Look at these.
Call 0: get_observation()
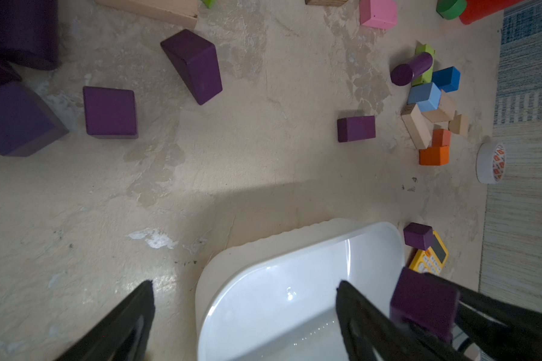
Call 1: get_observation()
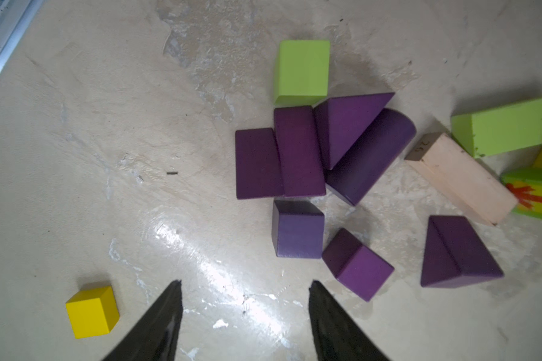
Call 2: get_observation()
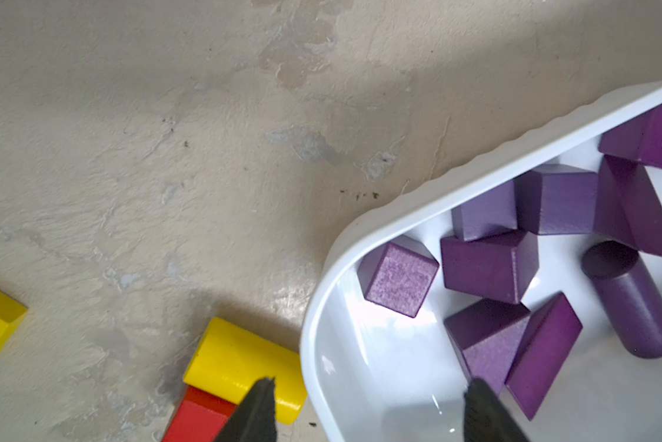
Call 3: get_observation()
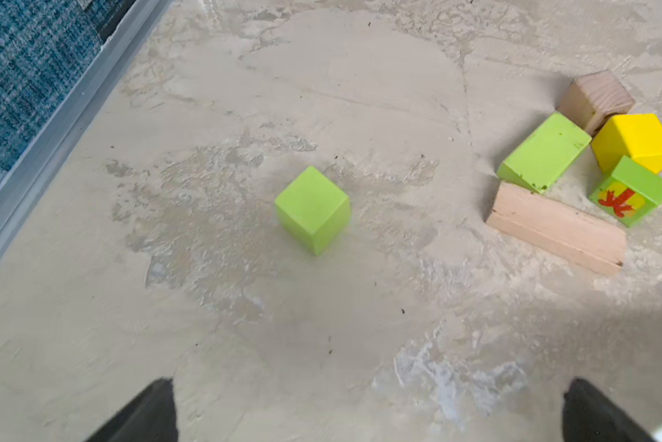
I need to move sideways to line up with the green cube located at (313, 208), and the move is 1.2 inches to the left.
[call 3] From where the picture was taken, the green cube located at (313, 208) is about 8.4 inches away.
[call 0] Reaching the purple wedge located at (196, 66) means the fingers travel 1.6 inches to the left, 3.5 inches up and 4.7 inches forward.
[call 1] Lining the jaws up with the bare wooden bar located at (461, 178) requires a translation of 6.0 inches to the right and 0.8 inches up.
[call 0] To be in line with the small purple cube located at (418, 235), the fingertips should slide 11.2 inches to the right.
